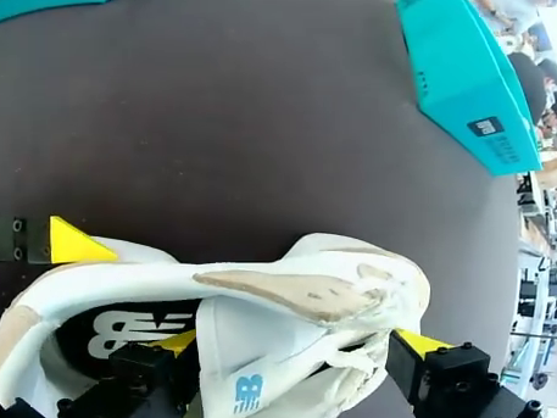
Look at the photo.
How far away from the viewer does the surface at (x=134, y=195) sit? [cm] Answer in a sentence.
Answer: The camera's distance to the surface at (x=134, y=195) comes out to 15.4 centimetres.
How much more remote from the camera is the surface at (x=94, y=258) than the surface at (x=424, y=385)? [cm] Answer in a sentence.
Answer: The depth gap between the surface at (x=424, y=385) and the farther surface at (x=94, y=258) is 3.5 centimetres.
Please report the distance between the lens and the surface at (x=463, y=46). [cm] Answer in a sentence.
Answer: In this image, the depth of the surface at (x=463, y=46) is roughly 23.3 centimetres.
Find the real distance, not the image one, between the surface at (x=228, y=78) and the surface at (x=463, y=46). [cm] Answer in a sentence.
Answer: The surface at (x=463, y=46) lies at a distance from the surface at (x=228, y=78) of about 31.8 centimetres.
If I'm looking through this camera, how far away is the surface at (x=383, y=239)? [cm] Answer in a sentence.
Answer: Seen from the camera, the surface at (x=383, y=239) lies at a depth of 24.5 centimetres.
